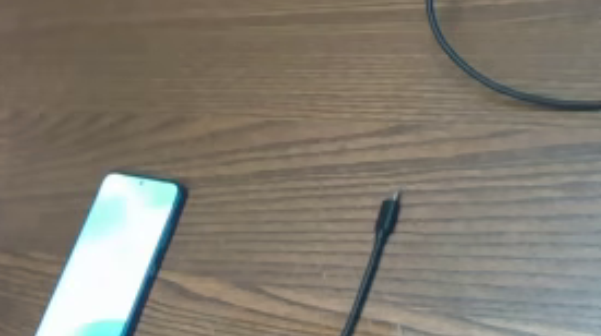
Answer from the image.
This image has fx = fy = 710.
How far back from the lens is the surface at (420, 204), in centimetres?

43.8 centimetres

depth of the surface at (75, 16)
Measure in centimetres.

66.9 centimetres

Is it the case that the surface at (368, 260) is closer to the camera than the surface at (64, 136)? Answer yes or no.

Yes

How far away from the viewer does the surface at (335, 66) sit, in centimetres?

51.4 centimetres

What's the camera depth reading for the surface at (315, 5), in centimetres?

54.8 centimetres

